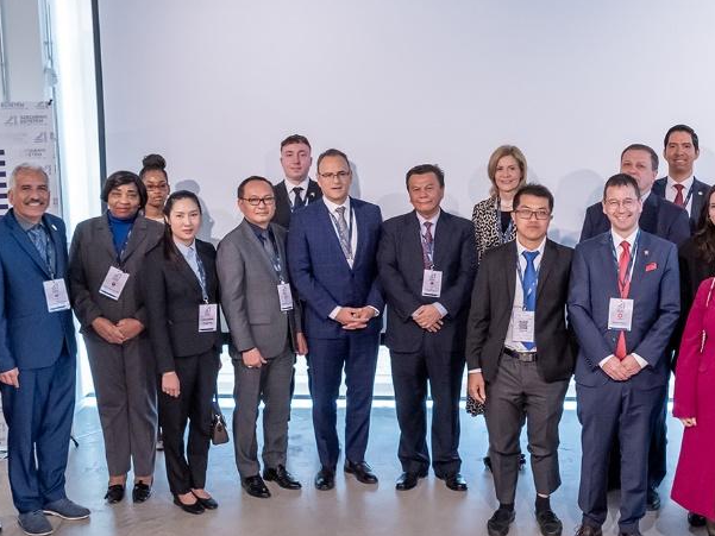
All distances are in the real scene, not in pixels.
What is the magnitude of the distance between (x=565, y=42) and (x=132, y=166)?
2.90 meters

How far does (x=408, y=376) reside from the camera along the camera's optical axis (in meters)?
5.17

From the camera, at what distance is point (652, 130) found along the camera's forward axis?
641 centimetres

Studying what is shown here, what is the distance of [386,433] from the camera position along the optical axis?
6.38 meters

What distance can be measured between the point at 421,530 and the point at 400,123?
9.52 feet

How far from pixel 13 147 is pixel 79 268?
5.46ft

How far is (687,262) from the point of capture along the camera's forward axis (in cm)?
459

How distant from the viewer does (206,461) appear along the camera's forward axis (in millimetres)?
5143

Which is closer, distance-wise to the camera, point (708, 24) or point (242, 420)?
point (242, 420)

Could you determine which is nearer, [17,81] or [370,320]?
[370,320]

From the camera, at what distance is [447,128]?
259 inches

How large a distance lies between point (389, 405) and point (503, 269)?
291 centimetres

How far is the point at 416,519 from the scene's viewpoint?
15.8ft

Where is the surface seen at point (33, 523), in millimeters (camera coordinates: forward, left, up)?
(4797, 1499, -1195)

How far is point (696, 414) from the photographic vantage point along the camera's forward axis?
3905 millimetres

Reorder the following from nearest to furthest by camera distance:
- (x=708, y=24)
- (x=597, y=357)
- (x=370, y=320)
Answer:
(x=597, y=357)
(x=370, y=320)
(x=708, y=24)

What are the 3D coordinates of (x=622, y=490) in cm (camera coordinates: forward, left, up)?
(435, -117, -98)

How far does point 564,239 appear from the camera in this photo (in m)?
6.55

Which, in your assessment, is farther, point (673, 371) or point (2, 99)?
point (2, 99)

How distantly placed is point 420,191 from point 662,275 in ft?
4.31

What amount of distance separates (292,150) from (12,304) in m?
1.75

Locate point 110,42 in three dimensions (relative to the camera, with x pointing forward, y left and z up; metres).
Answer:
(6.77, 1.56, 1.43)

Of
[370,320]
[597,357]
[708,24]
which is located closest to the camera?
[597,357]
